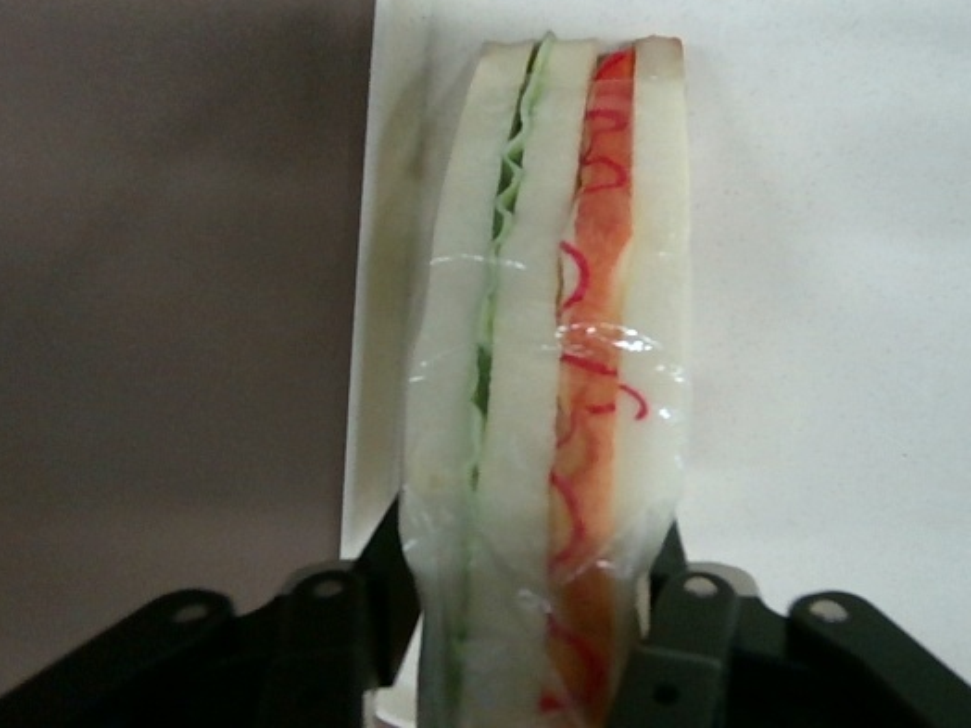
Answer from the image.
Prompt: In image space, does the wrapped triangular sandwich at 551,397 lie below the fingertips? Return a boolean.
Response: False

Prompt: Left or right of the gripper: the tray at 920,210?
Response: right

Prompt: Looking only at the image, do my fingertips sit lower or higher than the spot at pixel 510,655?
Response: Higher

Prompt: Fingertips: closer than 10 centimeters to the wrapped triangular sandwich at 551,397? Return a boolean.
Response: True

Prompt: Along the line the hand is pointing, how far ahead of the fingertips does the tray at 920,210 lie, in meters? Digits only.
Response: 0.037

